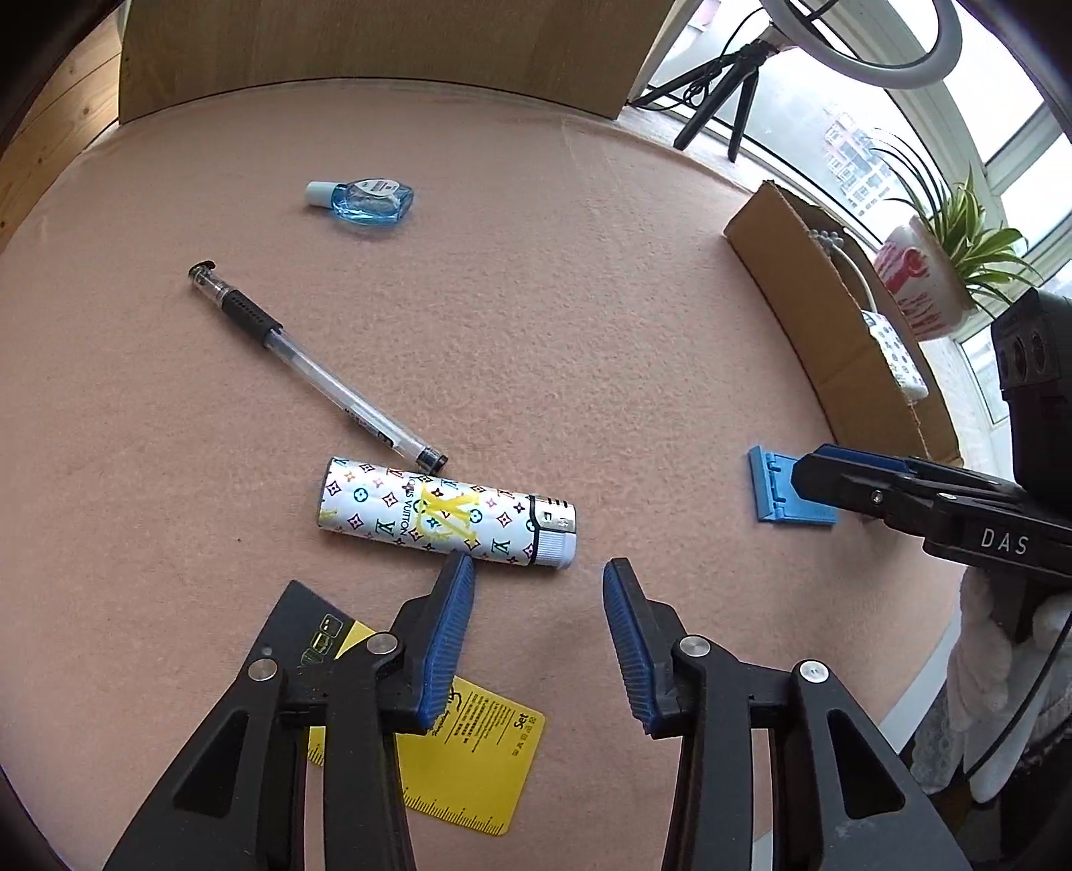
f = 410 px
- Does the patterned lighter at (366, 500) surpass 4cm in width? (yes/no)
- no
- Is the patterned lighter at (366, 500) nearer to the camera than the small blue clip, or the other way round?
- the patterned lighter
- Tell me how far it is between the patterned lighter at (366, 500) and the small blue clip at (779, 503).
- approximately 18cm
